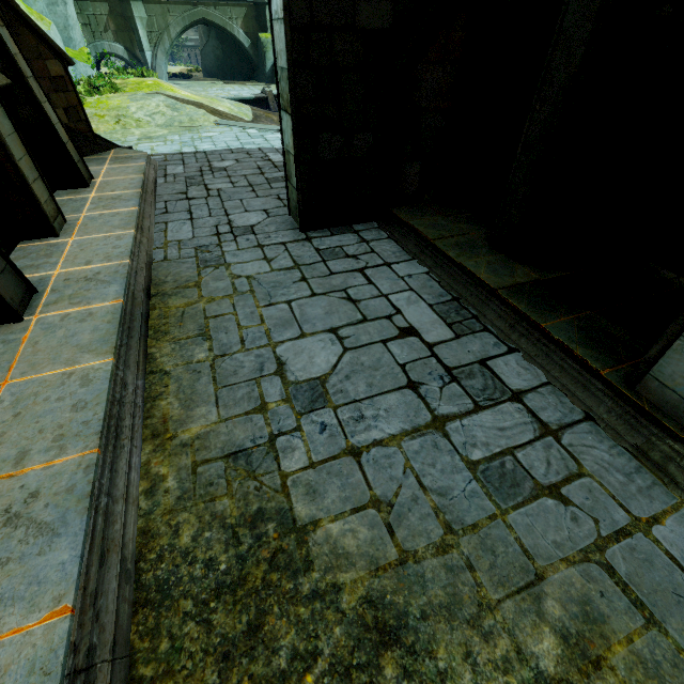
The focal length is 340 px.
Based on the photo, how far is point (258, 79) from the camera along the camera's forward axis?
28.3 m

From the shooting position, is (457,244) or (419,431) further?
(457,244)

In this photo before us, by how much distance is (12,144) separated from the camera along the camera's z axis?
4977 millimetres

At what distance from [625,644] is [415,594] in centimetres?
130

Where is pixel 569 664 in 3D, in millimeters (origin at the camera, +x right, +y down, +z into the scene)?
(1368, 1941, 2061)

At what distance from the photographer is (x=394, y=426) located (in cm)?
331

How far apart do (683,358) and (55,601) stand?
488 centimetres

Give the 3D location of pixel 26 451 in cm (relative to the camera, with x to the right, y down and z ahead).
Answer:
(-255, 88, 276)

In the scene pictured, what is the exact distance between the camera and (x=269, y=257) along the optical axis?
585 cm

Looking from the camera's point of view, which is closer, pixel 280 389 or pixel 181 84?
pixel 280 389

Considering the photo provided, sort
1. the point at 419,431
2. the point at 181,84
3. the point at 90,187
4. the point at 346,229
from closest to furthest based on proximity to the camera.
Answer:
the point at 419,431 → the point at 346,229 → the point at 90,187 → the point at 181,84

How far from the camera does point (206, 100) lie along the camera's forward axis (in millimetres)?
18375

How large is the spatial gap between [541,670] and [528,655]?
3.3 inches

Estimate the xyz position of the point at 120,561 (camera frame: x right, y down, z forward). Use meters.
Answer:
(-1.54, 1.53, 2.38)

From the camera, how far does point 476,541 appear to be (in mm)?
2562

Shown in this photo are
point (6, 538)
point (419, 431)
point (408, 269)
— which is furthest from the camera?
point (408, 269)

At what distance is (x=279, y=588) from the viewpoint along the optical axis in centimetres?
233

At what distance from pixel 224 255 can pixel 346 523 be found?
15.6 ft

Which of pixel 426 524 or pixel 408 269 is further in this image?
pixel 408 269

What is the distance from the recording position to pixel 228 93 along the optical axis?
22.7 meters

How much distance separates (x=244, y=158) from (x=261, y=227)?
5.23 meters

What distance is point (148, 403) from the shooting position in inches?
138

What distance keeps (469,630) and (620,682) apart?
85cm
